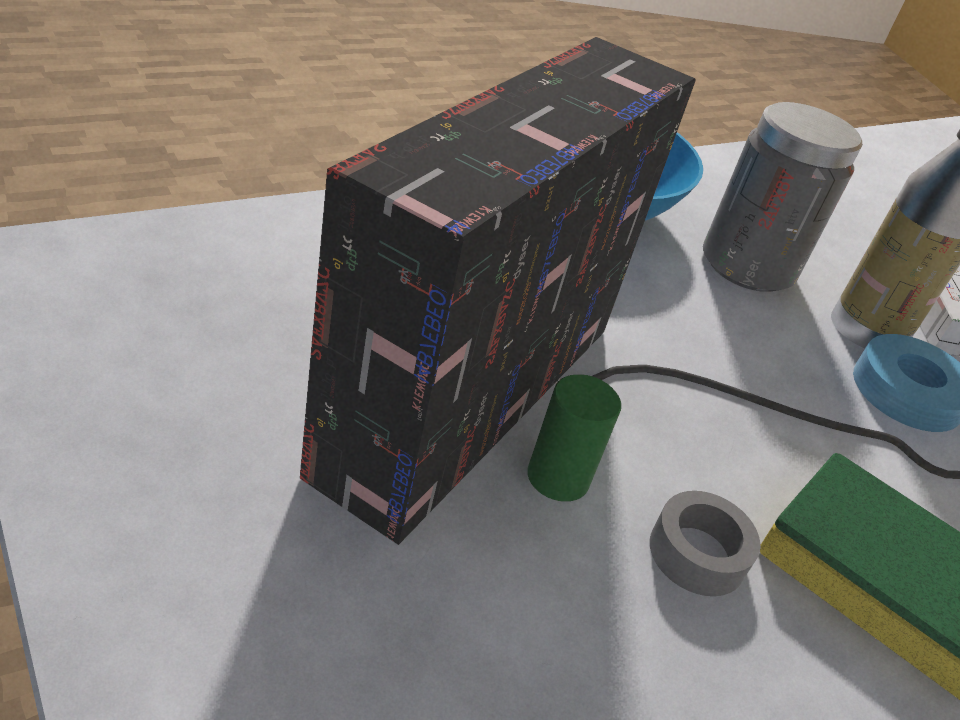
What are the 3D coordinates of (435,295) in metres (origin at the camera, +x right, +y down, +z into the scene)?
(-0.016, -0.023, 0.319)

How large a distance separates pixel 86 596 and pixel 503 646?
0.566 feet

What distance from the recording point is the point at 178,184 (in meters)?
2.217

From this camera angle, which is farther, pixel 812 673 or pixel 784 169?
pixel 784 169

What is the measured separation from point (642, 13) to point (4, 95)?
2.631 meters

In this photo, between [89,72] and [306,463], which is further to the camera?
[89,72]

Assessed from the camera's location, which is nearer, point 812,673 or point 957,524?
point 812,673

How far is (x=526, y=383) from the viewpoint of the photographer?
18.13 inches

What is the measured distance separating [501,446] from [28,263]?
0.948 ft

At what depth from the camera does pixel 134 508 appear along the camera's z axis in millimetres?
396

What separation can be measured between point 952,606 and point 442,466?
24.2 cm

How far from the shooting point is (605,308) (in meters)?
0.531

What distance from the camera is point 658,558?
0.427 meters

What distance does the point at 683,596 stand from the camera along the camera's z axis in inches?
16.44

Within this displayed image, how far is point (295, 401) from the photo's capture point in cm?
46.5

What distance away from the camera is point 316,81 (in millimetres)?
2794

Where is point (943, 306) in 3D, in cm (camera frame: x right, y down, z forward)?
(32.0, -3.7, 61.4)
